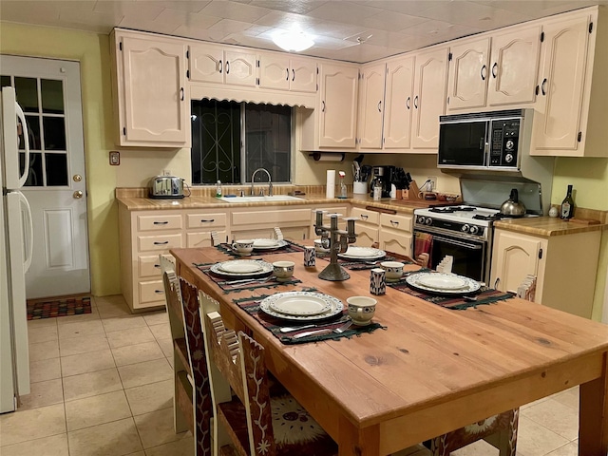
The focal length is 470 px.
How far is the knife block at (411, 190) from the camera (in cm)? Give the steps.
Endpoints: (413, 180), (413, 200)
Real span ≈ 20.6 cm
Span in pixels = 200 − 180 = 20 px
Distance = focal length × real span / span in pixels = 470 × 20.6 / 20 = 484.1 cm
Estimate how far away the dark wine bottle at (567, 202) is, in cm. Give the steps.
Endpoints: (570, 184), (566, 220)
Real span ≈ 26.0 cm
Span in pixels = √((570 − 566)² + (220 − 184)²) = 36 px
Distance = focal length × real span / span in pixels = 470 × 26.0 / 36 = 339.4 cm
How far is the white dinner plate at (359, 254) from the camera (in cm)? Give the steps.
Endpoints: (340, 253), (385, 256)
Real span ≈ 22.9 cm
Span in pixels = √((385 − 340)² + (256 − 253)²) = 45 px
Distance = focal length × real span / span in pixels = 470 × 22.9 / 45 = 239.2 cm
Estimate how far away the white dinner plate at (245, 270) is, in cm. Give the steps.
Endpoints: (209, 269), (273, 269)
Real span ≈ 28.3 cm
Span in pixels = 273 − 209 = 64 px
Distance = focal length × real span / span in pixels = 470 × 28.3 / 64 = 207.8 cm
